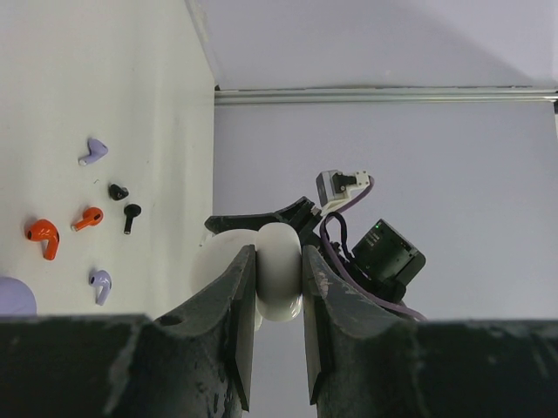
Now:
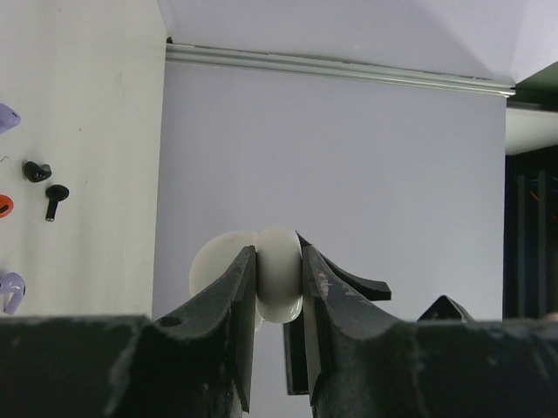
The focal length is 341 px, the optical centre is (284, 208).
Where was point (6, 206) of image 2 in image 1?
[98, 215]
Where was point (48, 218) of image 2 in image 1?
[126, 231]
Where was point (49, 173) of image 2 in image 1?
[127, 193]
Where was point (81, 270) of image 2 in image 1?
[150, 280]
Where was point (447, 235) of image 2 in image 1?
[504, 248]
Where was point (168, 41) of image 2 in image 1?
[216, 89]
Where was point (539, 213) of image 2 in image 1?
out of view
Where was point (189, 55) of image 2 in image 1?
[235, 98]
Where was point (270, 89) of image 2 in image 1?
[309, 120]
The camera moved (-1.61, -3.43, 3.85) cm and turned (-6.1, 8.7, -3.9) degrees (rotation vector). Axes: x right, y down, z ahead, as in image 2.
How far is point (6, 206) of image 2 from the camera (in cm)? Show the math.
In image 1: (98, 215)
Lens distortion: small
Without the rotation = (98, 215) rotated by (6.1, -8.7, 3.9) degrees = (24, 161)
Disparity in y = 161 - 206 = -45 px
Pixels from centre = 161 - 208 = -47 px
Depth = (focal length * move down - pixels from centre * move ahead) / disparity = (341 * (-3.43) - (-47) * 3.85) / (-45) = (-1169.63 - (-180.95)) / (-45) = -988.68 / (-45) = 22.0 cm
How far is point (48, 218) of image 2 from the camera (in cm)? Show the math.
In image 1: (126, 231)
Lens distortion: small
Without the rotation = (126, 231) rotated by (6.1, -8.7, 3.9) degrees = (58, 181)
Disparity in y = 181 - 218 = -37 px
Pixels from centre = 181 - 208 = -27 px
Depth = (focal length * move down - pixels from centre * move ahead) / disparity = (341 * (-3.43) - (-27) * 3.85) / (-37) = (-1169.63 - (-103.95)) / (-37) = -1065.68 / (-37) = 28.8 cm
